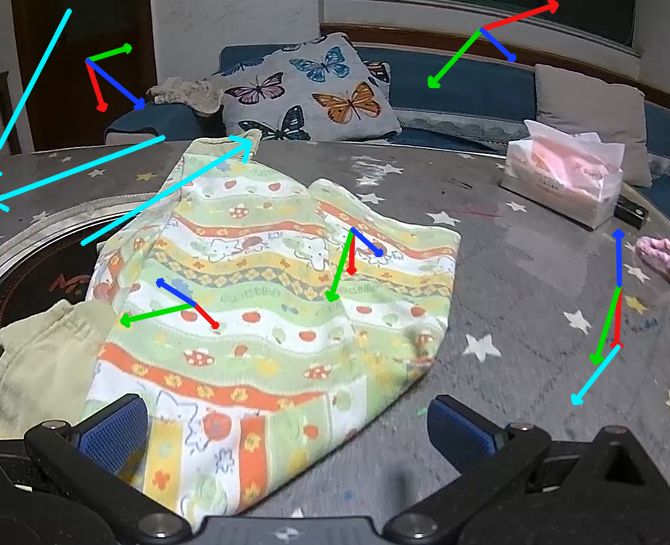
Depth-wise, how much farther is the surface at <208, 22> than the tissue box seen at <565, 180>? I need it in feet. 4.2 feet.
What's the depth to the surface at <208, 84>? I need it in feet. 5.0 feet.
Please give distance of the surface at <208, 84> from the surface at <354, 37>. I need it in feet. 2.8 feet.
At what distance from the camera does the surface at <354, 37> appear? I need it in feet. 6.3 feet.
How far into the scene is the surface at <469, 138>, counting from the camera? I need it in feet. 5.8 feet.
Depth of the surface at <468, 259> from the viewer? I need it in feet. 1.1 feet.
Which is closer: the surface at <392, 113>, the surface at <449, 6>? The surface at <392, 113>.
